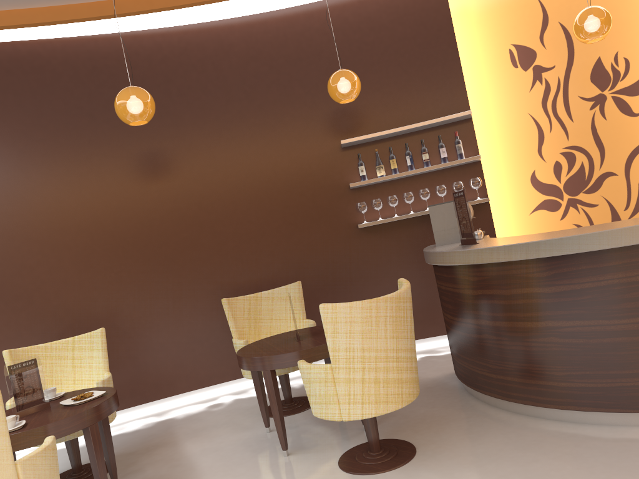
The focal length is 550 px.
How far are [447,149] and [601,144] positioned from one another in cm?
166

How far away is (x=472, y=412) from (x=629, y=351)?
3.72 feet

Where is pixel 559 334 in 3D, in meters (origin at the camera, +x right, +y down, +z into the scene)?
(1.39, 0.55, 3.19)

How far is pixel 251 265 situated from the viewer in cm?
577

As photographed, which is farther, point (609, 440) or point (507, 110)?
point (507, 110)

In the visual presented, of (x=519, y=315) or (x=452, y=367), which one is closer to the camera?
(x=519, y=315)

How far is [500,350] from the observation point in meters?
3.54

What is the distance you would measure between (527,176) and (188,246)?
148 inches

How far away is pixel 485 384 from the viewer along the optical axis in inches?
148

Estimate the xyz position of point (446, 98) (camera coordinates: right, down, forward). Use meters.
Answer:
(1.30, -1.44, 5.66)

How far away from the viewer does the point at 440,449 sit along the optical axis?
10.7ft

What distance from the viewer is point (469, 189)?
565 cm

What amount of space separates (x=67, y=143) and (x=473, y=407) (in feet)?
14.4

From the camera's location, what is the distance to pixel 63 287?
531 cm

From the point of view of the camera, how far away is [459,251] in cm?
364

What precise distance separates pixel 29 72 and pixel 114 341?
107 inches

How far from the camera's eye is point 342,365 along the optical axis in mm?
2985

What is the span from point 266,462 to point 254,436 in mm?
568

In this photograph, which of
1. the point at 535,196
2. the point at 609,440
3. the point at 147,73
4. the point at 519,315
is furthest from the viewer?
the point at 535,196

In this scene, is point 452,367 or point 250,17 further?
point 250,17

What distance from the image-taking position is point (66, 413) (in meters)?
3.15

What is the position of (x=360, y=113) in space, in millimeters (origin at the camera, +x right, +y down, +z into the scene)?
(436, -1326, 5808)

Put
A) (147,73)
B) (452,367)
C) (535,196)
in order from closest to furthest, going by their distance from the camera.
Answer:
(452,367) < (147,73) < (535,196)
